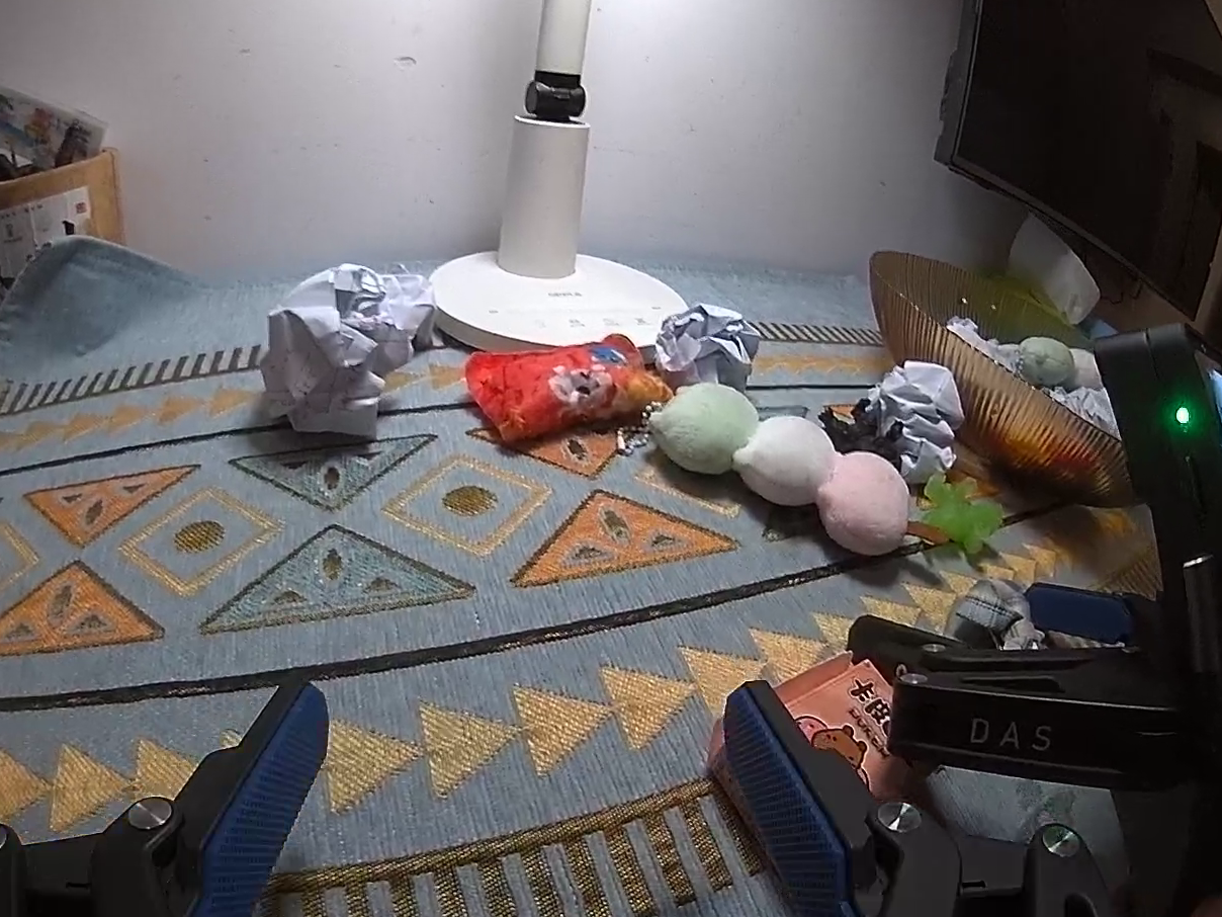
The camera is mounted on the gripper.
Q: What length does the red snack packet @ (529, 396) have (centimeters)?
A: 7.4
